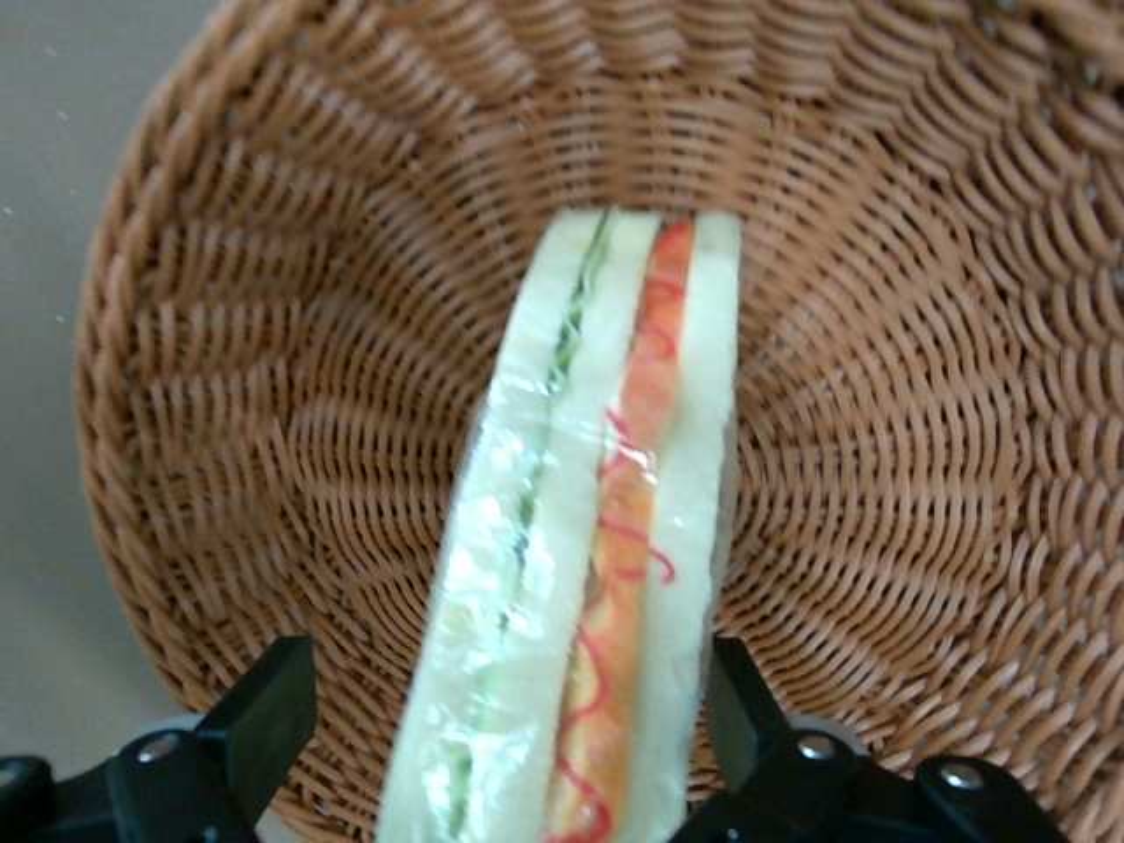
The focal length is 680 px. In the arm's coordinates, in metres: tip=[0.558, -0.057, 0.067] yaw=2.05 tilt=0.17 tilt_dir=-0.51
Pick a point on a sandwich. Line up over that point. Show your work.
Sandwich: pixel (587, 562)
Going straight down, the gripper lands at: (516, 648)
Error right in the picture ≈ 0.021 m
Error up in the picture ≈ 0.039 m
Picture right, in the arm's axes = (cos(yaw), sin(yaw)) = (cos(2.05), sin(2.05)) = (-0.461, 0.887)
Picture up, in the arm's axes = (-sin(yaw), cos(yaw)) = (-0.887, -0.461)
Move = error right × picture right + error up × picture up = 0.021 × (-0.461, 0.887) + 0.039 × (-0.887, -0.461) = (-0.044, 0.001) m
Target = tip + move = (0.558, -0.057) + (-0.044, 0.001) = (0.514, -0.056) m
Distance to move = √((-0.044)² + 0.001²) = 0.044 m
Lined up before the move (within 0.02 m)? 0.044 ≥ 0.02, so no
